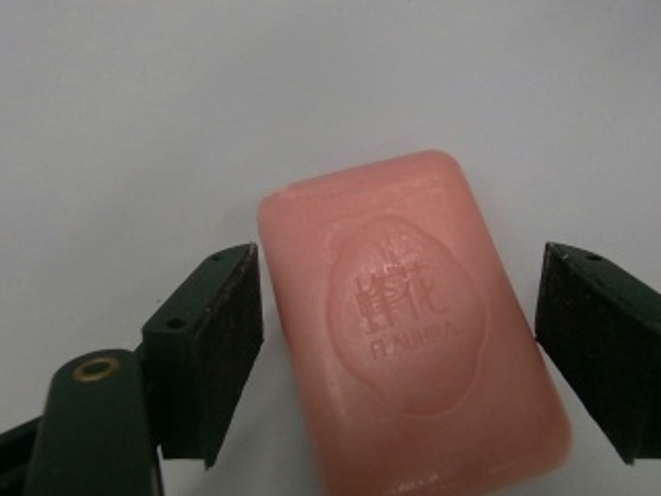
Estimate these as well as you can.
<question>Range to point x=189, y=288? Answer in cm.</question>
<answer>7.9</answer>
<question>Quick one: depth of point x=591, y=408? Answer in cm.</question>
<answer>7.8</answer>
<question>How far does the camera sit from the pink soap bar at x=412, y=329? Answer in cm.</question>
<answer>9.4</answer>
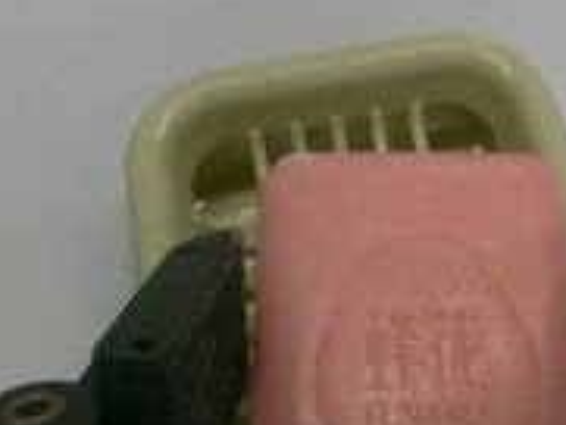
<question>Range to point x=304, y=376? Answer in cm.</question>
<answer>8.1</answer>
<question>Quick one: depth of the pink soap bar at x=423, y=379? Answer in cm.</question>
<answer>7.9</answer>
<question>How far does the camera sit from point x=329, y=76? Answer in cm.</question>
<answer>13.8</answer>
